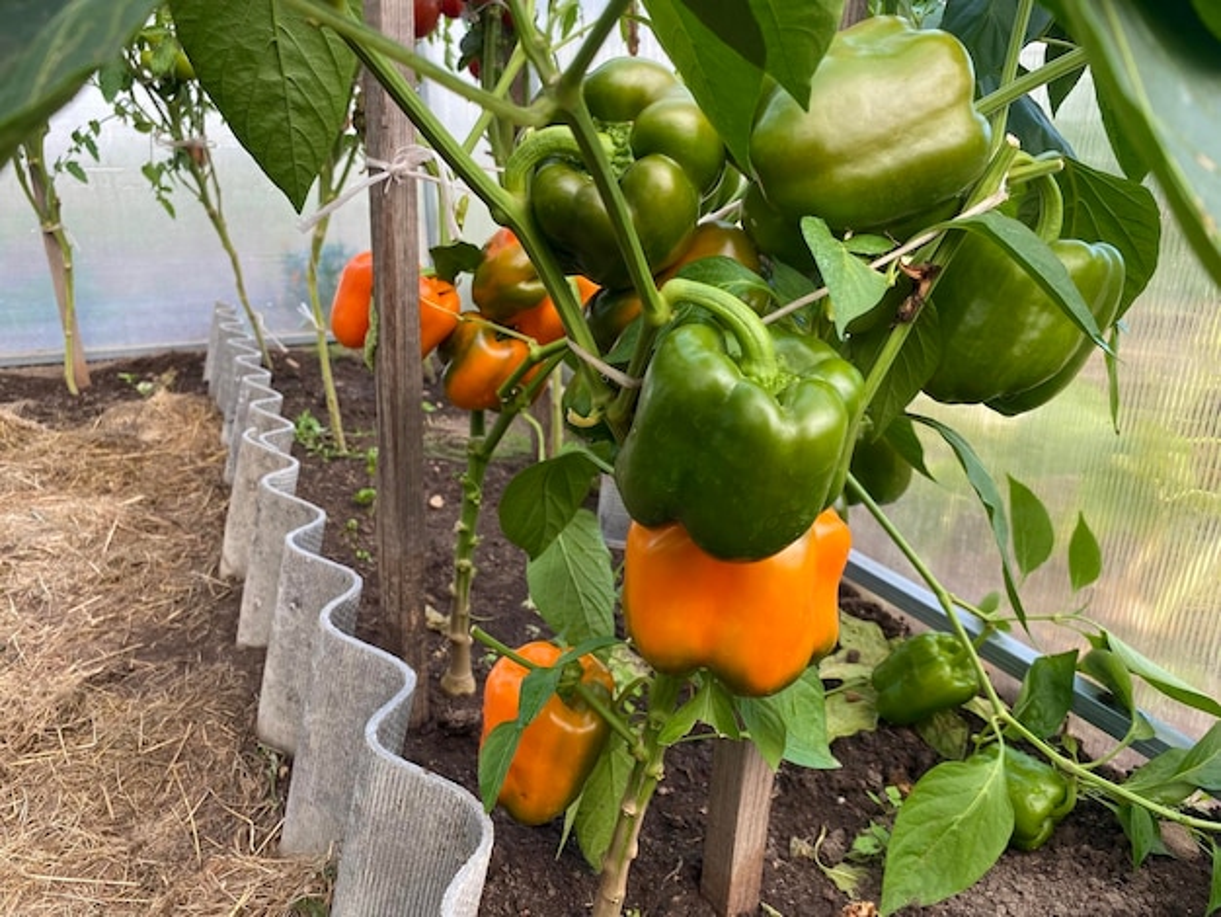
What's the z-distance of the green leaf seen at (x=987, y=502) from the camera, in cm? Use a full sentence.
The distance from the camera to the green leaf seen at (x=987, y=502) is 63.0 cm.
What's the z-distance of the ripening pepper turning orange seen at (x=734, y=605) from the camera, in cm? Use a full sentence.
The distance from the camera to the ripening pepper turning orange seen at (x=734, y=605) is 52.5 cm.
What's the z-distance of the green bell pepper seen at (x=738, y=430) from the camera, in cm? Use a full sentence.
The distance from the camera to the green bell pepper seen at (x=738, y=430) is 45.6 cm.
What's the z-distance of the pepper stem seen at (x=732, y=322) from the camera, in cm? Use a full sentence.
The distance from the camera to the pepper stem seen at (x=732, y=322) is 45.9 cm.
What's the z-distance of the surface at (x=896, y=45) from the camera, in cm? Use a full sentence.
The distance from the camera to the surface at (x=896, y=45) is 50.2 cm.
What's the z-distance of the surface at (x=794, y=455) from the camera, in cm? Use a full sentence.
The distance from the camera to the surface at (x=794, y=455) is 45.4 cm.
